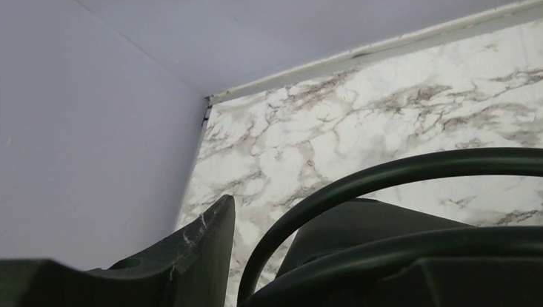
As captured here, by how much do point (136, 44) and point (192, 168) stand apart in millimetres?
248

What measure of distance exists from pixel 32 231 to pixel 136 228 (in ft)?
0.49

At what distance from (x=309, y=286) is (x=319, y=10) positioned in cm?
45.3

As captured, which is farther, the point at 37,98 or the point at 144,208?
the point at 144,208

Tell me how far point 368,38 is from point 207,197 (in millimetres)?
365

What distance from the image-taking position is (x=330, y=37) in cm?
50.0

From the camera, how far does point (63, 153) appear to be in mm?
483

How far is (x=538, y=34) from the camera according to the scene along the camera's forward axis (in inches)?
13.78

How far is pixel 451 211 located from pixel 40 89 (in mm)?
558

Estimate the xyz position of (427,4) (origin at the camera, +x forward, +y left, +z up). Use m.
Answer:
(0.415, -0.206, 0.196)

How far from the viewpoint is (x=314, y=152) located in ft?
1.51

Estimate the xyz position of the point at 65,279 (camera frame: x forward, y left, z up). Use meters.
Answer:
(0.038, 0.024, -0.015)

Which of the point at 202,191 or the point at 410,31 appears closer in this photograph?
the point at 410,31

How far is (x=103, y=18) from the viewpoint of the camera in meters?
0.55

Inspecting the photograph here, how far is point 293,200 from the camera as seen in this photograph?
44.4 cm

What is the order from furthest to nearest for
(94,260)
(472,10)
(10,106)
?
(94,260) → (10,106) → (472,10)

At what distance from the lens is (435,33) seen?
0.43m

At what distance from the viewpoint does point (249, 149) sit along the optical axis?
0.54 metres

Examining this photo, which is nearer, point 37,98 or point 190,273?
point 190,273

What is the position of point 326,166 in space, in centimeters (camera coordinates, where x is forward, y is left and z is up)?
(43.8, -7.6, -1.8)

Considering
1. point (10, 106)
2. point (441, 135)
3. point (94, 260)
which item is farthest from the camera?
point (94, 260)

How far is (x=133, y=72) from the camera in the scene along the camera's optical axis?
593 mm

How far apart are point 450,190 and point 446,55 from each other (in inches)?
7.33
